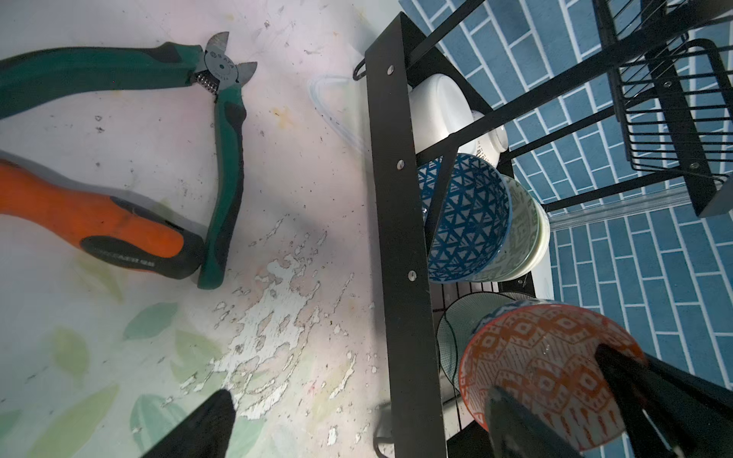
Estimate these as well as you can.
Operator question: is the cutters located at (225, 158) on the right of the gripper? Yes or no? -> No.
Teleop check — nudging the hand 6 centimetres forward, would it still be short of the cutters located at (225, 158)? Yes or no? -> Yes.
